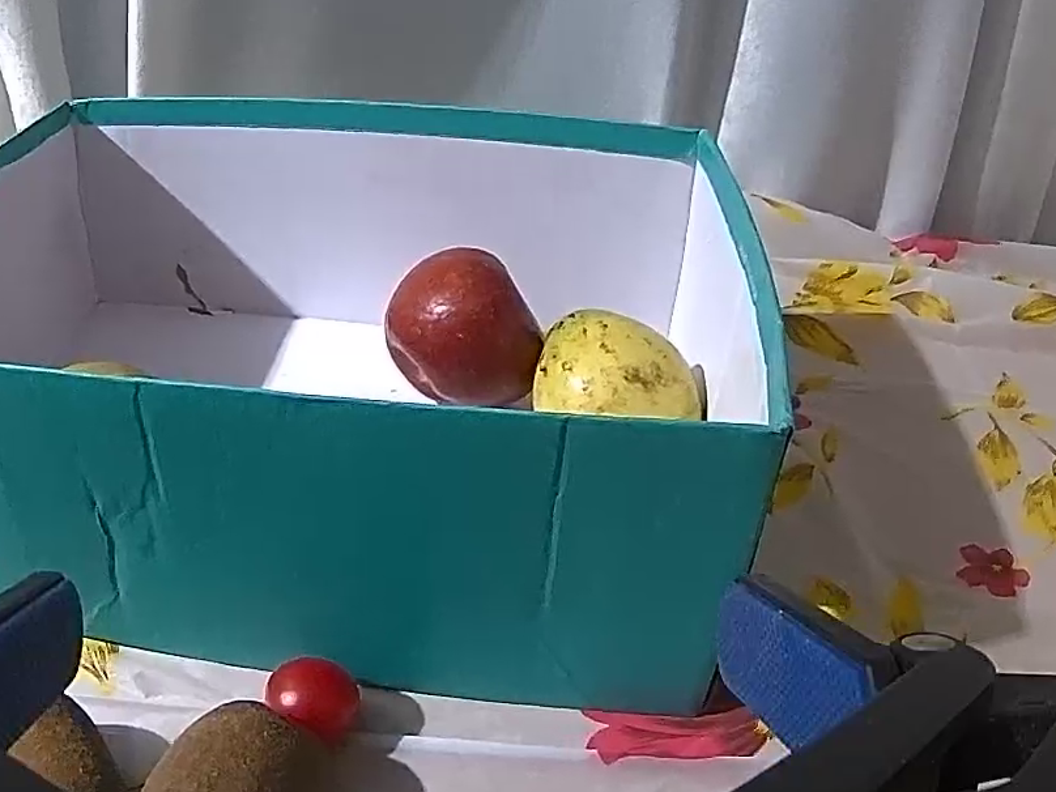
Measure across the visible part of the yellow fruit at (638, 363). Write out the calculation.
Physical size: about 5.7 cm
Endpoints: (539, 360), (693, 366)
Size in the image = sqrt((693 - 539)^2 + (366 - 360)^2) = 154 px
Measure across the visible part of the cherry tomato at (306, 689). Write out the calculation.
Physical size: about 2.8 cm
Endpoints: (273, 671), (359, 718)
Size in the image = sqrt((359 - 273)^2 + (718 - 671)^2) = 98 px
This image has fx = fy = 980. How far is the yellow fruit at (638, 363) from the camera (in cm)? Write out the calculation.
Depth = focal length * physical size / size in the image = 980 * 5.7 / 154 = 36.3 cm
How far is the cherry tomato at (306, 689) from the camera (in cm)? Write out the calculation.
Depth = focal length * physical size / size in the image = 980 * 2.8 / 98 = 28.0 cm
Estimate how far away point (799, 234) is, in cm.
50.7
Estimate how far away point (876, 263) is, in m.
0.483
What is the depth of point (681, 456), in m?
0.222
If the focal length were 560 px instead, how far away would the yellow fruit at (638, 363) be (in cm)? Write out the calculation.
Depth = focal length * physical size / size in the image = 560 * 5.7 / 154 = 20.7 cm
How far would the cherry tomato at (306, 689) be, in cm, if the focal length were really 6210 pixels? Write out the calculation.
Depth = focal length * physical size / size in the image = 6210 * 2.8 / 98 = 177.4 cm
